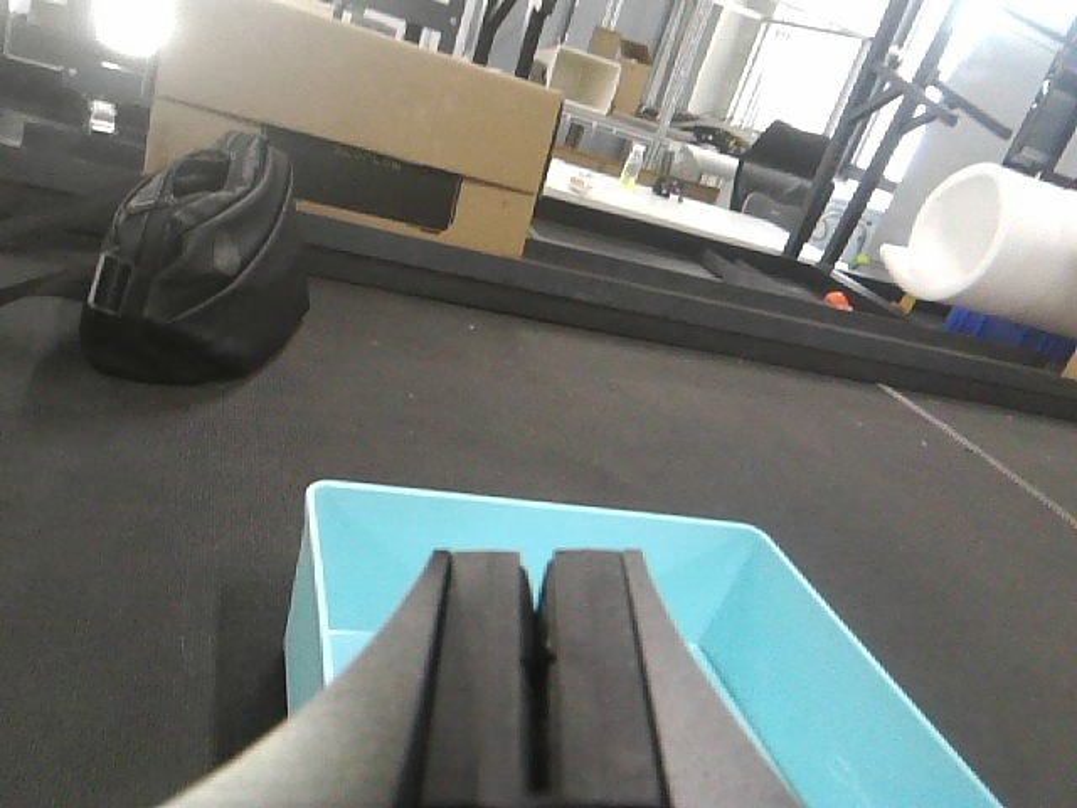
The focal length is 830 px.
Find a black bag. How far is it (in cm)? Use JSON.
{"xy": [194, 253], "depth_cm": 68.2}
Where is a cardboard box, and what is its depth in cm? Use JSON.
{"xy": [355, 118], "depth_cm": 103.2}
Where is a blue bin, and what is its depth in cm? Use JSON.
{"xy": [842, 675], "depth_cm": 48.6}
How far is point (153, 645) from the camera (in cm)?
46.3
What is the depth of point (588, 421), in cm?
93.1
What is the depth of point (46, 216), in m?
0.902
